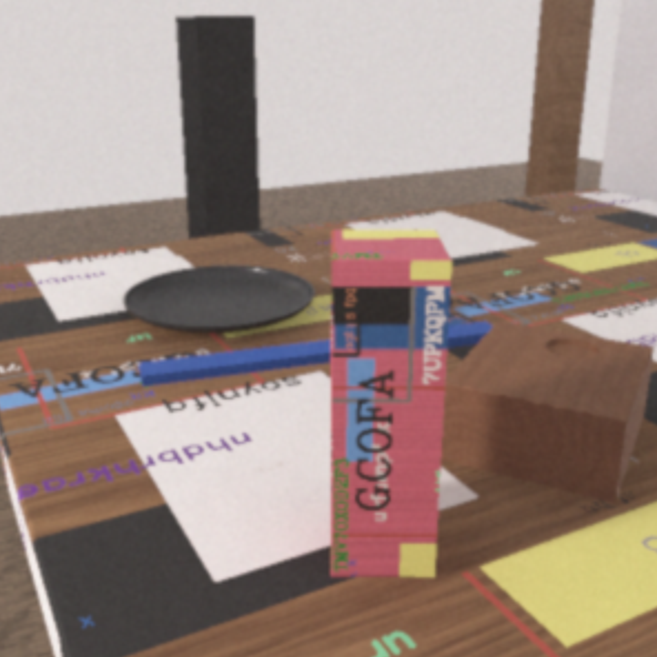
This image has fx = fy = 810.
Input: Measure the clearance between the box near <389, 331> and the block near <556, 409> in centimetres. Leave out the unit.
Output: 5.0
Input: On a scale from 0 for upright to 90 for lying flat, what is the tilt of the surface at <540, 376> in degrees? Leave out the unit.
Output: 90
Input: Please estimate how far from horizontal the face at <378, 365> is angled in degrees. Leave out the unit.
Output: 90
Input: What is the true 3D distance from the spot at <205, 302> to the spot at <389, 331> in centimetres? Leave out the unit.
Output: 33.6
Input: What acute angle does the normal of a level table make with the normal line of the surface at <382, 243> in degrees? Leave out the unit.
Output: 0
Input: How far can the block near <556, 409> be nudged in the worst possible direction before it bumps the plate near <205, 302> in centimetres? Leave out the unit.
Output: 14.6
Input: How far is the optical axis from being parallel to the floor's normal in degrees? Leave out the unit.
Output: 69
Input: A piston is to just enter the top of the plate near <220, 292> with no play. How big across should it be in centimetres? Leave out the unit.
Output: 13.2
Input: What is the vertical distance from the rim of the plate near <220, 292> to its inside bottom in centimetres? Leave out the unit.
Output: 1.0
